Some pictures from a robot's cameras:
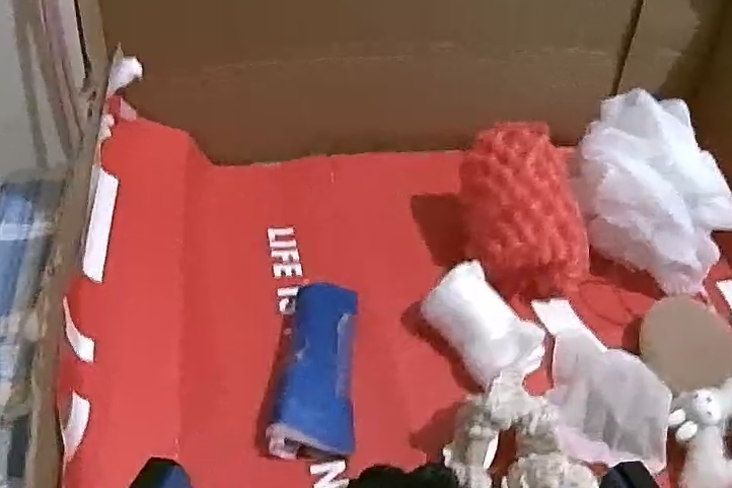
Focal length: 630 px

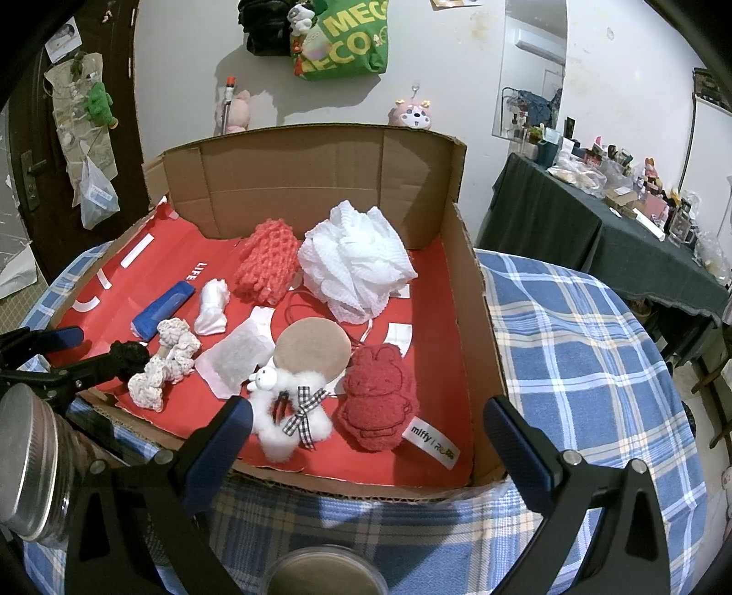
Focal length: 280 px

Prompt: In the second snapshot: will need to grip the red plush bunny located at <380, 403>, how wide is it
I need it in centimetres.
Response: approximately 4.4 cm

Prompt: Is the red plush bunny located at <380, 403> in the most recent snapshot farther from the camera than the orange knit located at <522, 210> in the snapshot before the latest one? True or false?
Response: false

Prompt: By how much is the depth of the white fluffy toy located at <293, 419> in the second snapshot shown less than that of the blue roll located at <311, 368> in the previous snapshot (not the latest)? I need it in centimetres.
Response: 7.1 cm

